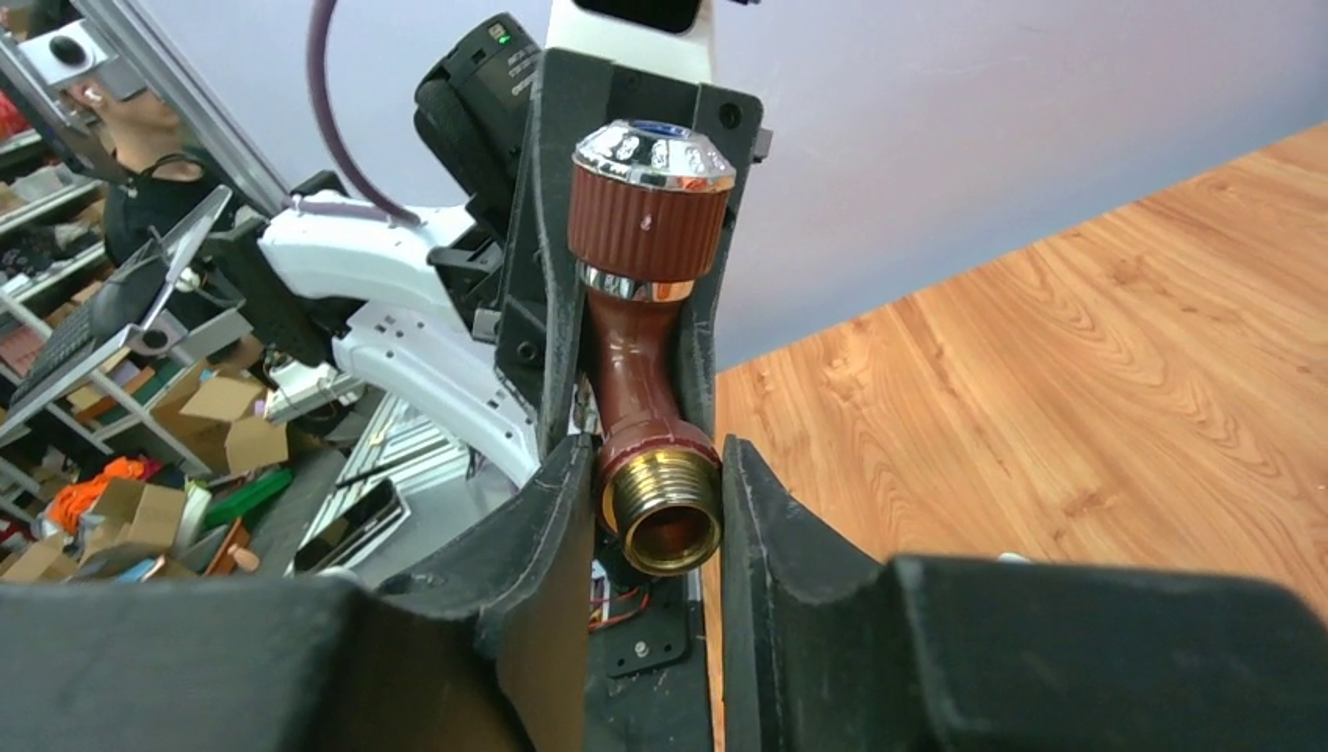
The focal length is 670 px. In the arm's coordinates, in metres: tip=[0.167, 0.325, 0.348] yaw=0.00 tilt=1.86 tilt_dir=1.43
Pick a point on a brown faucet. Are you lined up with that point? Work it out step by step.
Brown faucet: pixel (635, 337)
Going straight down, the gripper lands at: (630, 453)
Error right in the picture ≈ 0.008 m
Error up in the picture ≈ 0.023 m
Picture right, in the arm's axes = (cos(yaw), sin(yaw)) = (cos(0.00), sin(0.00)) = (1.000, 0.000)
Picture up, in the arm's axes = (-sin(yaw), cos(yaw)) = (0.000, 1.000)
Move = error right · picture right + error up · picture up = 0.008 · (1.000, 0.000) + 0.023 · (0.000, 1.000) = (0.008, 0.023) m
New position = tip + move = (0.167, 0.325) + (0.008, 0.023) = (0.175, 0.348) m
Length of the move = √(0.008² + 0.023²) = 0.024 m
Lined up (within 0.02 m)? 0.024 ≥ 0.02, so no
